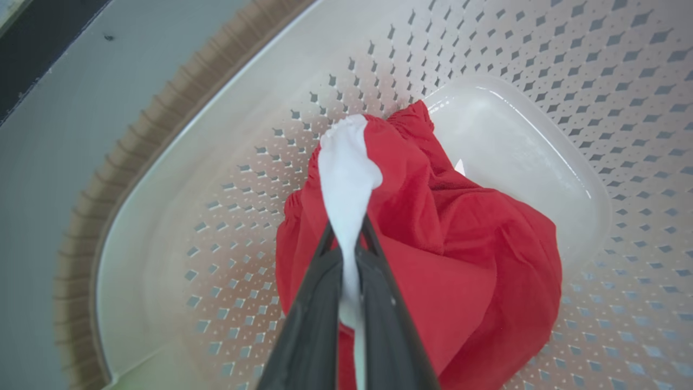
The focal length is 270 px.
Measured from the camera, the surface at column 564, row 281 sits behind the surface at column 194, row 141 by 7.2 cm.
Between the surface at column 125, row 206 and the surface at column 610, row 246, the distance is 27.5 cm.
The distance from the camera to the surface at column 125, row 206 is 10.1 cm.
